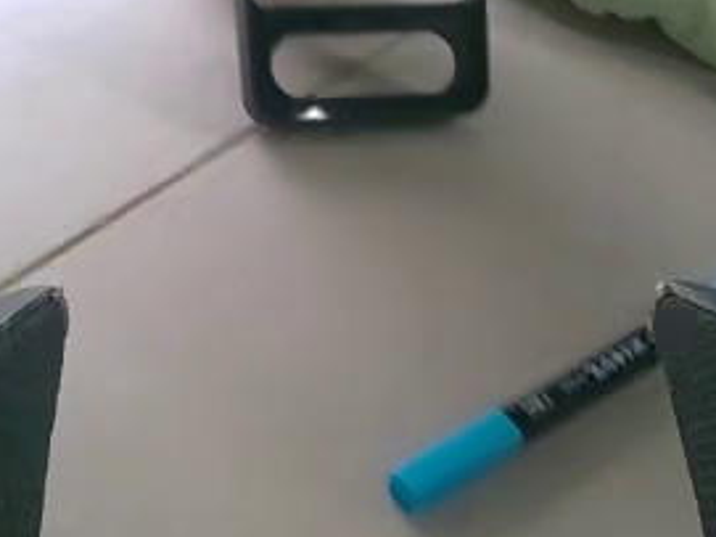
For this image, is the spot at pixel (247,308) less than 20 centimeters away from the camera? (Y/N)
N.
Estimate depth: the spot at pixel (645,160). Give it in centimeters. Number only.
34
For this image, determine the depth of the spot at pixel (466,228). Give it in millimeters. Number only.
300
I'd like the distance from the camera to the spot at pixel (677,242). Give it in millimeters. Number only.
312
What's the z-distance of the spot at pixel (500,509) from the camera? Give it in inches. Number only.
9
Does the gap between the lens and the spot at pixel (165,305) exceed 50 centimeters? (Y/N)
N.
